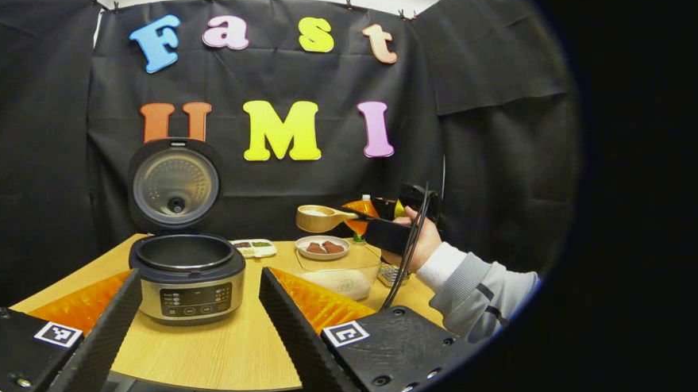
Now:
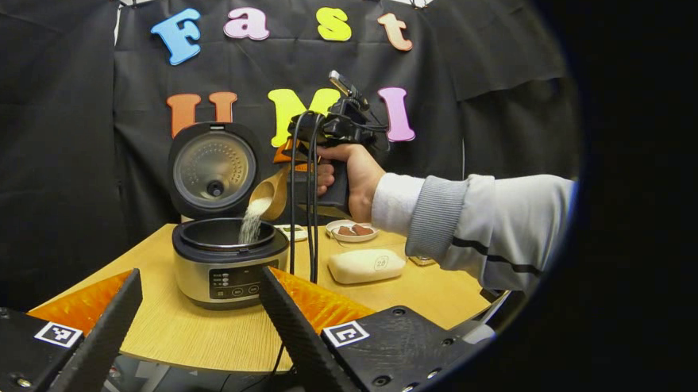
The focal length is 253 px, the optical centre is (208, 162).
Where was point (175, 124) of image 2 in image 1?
[147, 134]
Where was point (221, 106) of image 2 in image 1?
[194, 117]
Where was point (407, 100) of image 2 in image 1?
[387, 115]
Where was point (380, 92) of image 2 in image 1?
[360, 106]
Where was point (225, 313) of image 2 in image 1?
[180, 329]
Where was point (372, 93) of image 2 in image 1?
[350, 106]
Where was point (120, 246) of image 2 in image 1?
[89, 254]
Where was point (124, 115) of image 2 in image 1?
[97, 122]
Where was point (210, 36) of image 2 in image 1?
[188, 44]
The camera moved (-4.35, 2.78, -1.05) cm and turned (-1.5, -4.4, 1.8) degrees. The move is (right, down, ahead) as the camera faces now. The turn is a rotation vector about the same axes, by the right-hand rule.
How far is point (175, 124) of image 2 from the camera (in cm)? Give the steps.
In image 1: (147, 134)
Lens distortion: small
Without the rotation = (147, 134) rotated by (1.5, 4.4, -1.8) degrees = (166, 129)
Shift in x = 166 - 175 = -9 px, too small to triangulate
Depth ≈ 113.4 cm
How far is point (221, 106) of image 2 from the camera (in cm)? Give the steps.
In image 1: (194, 117)
Lens distortion: too large to triangulate
Depth ≈ 111.6 cm
